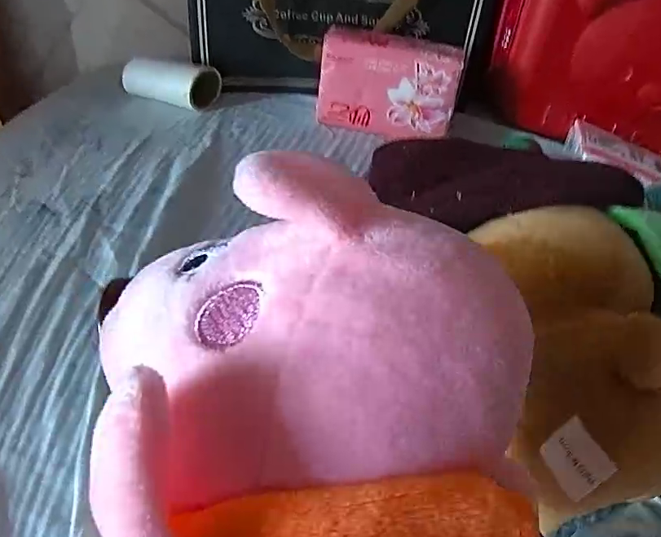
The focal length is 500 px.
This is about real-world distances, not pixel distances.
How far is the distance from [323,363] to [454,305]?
2.8 centimetres

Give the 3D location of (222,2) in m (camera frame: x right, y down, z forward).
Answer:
(-0.097, -0.253, 0.412)

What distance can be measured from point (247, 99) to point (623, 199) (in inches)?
14.01

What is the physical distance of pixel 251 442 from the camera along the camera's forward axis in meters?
0.090

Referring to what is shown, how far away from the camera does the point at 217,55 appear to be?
0.455 m

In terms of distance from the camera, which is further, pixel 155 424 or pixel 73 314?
pixel 73 314

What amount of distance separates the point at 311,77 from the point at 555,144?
23.3 cm

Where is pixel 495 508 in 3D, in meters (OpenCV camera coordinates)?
(0.030, 0.042, 0.080)

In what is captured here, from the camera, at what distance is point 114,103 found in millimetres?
478

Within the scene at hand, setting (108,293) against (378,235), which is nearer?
(378,235)

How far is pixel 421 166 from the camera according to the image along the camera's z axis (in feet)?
0.924

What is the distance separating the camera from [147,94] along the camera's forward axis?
453mm

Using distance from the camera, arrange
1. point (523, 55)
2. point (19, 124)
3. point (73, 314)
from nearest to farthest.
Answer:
1. point (73, 314)
2. point (523, 55)
3. point (19, 124)

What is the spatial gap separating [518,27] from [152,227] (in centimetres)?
34.3

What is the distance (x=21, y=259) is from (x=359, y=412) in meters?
0.333

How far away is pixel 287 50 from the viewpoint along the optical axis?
1.465 feet

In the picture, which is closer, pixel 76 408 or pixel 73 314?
pixel 76 408

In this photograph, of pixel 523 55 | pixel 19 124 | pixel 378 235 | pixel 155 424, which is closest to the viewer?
pixel 155 424

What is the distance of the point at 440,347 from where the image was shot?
0.092 meters

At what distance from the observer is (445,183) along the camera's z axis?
260 millimetres

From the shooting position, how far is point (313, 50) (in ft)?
1.452

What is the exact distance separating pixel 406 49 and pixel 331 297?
352mm

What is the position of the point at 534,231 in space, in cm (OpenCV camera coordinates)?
(9.2, -2.0, 21.7)
